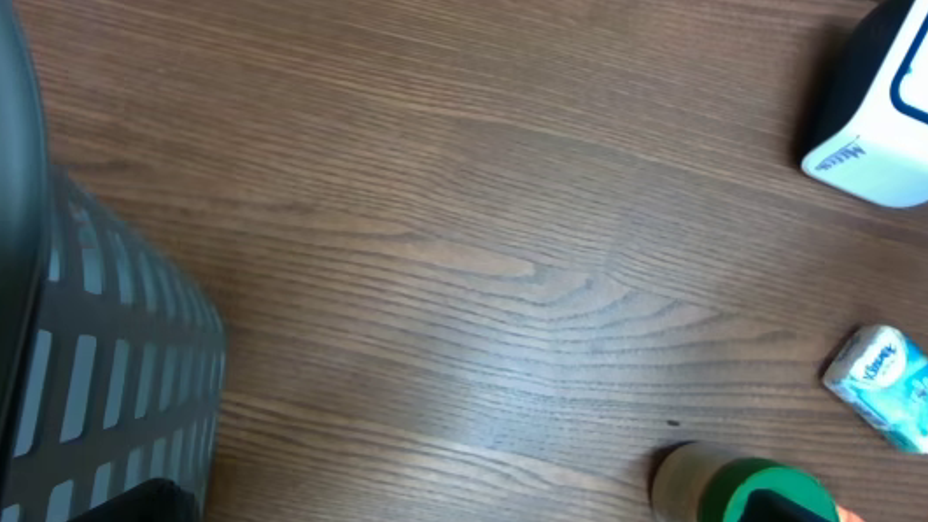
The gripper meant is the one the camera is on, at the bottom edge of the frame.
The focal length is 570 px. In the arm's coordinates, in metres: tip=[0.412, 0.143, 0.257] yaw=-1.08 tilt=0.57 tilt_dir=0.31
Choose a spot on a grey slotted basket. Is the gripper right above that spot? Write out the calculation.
Grey slotted basket: pixel (119, 382)
Going straight down, the gripper lands at: (411, 409)
Gap right in the picture: about -0.094 m
Gap up in the picture: about 0.020 m
Picture right, in the arm's axes = (cos(yaw), sin(yaw)) = (cos(-1.08), sin(-1.08)) = (0.471, -0.882)
Picture up, in the arm's axes = (-sin(yaw), cos(yaw)) = (0.882, 0.471)
Move = gap right * picture right + gap up * picture up = -0.094 * (0.471, -0.882) + 0.020 * (0.882, 0.471) = (-0.027, 0.092) m
Goal = tip + move = (0.412, 0.143) + (-0.027, 0.092) = (0.385, 0.235) m
Length of the move = sqrt((-0.027)^2 + 0.092^2) = 0.096 m
Lined up (within 0.02 m)? 0.096 >= 0.02, so no
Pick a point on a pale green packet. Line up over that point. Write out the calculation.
Pale green packet: pixel (883, 375)
Going straight down, the gripper lands at: (411, 409)
Gap right in the picture: about 0.301 m
Gap up in the picture: about 0.024 m
Picture right, in the arm's axes = (cos(yaw), sin(yaw)) = (cos(-1.08), sin(-1.08)) = (0.471, -0.882)
Picture up, in the arm's axes = (-sin(yaw), cos(yaw)) = (0.882, 0.471)
Move = gap right * picture right + gap up * picture up = 0.301 * (0.471, -0.882) + 0.024 * (0.882, 0.471) = (0.163, -0.254) m
Goal = tip + move = (0.412, 0.143) + (0.163, -0.254) = (0.575, -0.111) m
Length of the move = sqrt(0.163^2 + (-0.254)^2) = 0.302 m
Lined up before moving (within 0.02 m)? 0.302 >= 0.02, so no
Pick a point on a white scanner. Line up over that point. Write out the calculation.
White scanner: pixel (918, 112)
Going straight down, the gripper lands at: (411, 409)
Gap right in the picture: about 0.296 m
Gap up in the picture: about 0.181 m
Picture right, in the arm's axes = (cos(yaw), sin(yaw)) = (cos(-1.08), sin(-1.08)) = (0.471, -0.882)
Picture up, in the arm's axes = (-sin(yaw), cos(yaw)) = (0.882, 0.471)
Move = gap right * picture right + gap up * picture up = 0.296 * (0.471, -0.882) + 0.181 * (0.882, 0.471) = (0.299, -0.176) m
Goal = tip + move = (0.412, 0.143) + (0.299, -0.176) = (0.711, -0.033) m
Length of the move = sqrt(0.299^2 + (-0.176)^2) = 0.347 m
Lined up before moving (within 0.02 m)? 0.347 >= 0.02, so no
